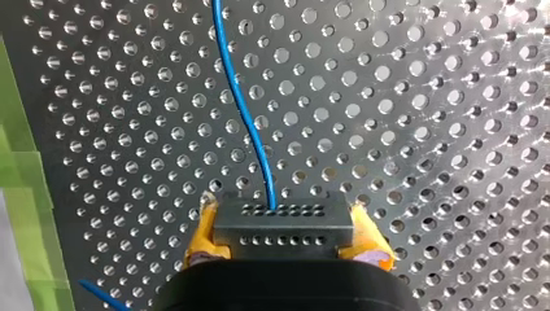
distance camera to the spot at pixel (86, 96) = 0.276m
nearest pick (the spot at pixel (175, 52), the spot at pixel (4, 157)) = the spot at pixel (175, 52)
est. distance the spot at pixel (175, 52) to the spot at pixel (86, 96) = 0.074m
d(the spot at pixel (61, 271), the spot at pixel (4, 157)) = 0.100m
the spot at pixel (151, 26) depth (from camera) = 0.256m
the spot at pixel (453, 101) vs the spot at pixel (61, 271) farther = the spot at pixel (61, 271)
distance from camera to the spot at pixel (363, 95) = 0.245m
